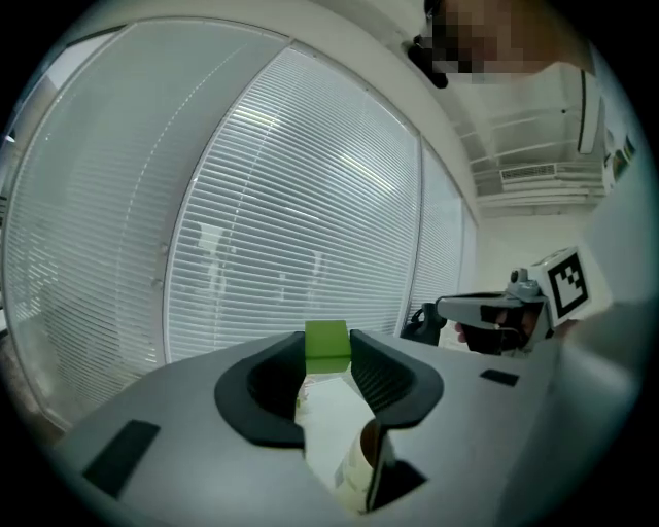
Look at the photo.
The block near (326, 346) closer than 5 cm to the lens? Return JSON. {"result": false}
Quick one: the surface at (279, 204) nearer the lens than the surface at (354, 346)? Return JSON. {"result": false}
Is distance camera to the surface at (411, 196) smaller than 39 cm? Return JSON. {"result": false}
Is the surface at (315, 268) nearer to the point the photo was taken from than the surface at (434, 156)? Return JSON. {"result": true}
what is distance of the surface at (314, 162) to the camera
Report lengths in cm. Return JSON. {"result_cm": 51.4}
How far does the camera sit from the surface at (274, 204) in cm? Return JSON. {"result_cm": 45.4}
